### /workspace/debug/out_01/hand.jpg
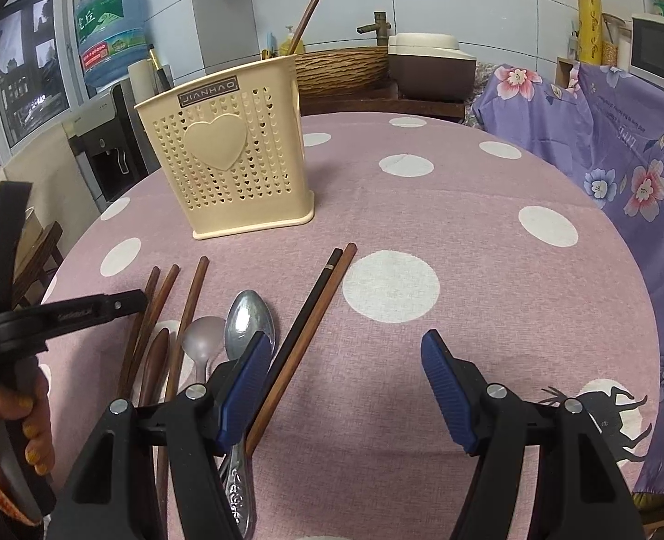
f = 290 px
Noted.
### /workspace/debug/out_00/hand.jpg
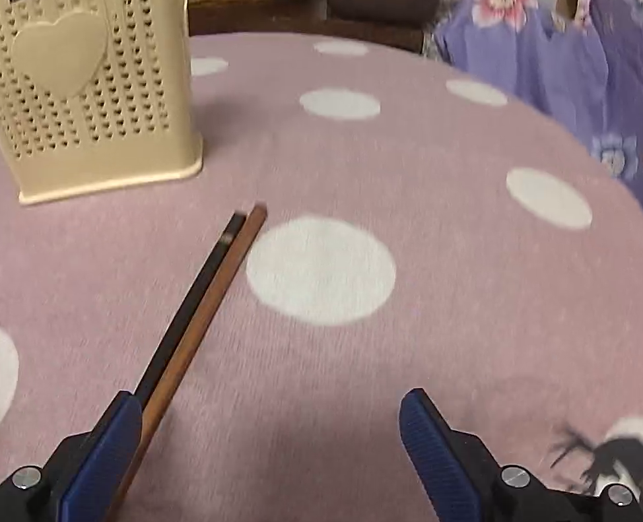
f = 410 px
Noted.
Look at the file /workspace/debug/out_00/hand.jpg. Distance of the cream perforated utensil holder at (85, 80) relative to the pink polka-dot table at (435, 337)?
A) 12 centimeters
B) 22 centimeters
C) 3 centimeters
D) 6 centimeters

B) 22 centimeters

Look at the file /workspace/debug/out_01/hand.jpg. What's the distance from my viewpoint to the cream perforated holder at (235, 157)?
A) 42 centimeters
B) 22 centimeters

B) 22 centimeters

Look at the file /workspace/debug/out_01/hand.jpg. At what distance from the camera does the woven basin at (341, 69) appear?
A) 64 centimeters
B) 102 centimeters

A) 64 centimeters

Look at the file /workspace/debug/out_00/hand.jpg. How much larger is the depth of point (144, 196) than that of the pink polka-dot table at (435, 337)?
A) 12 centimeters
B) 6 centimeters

B) 6 centimeters

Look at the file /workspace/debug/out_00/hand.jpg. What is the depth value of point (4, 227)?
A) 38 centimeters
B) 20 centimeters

B) 20 centimeters

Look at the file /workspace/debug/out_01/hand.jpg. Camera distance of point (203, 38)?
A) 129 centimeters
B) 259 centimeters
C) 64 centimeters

C) 64 centimeters

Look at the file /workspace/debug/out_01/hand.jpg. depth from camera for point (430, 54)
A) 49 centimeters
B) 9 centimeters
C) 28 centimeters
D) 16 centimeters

A) 49 centimeters

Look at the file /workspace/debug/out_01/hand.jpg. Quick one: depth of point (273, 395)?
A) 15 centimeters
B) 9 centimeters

A) 15 centimeters

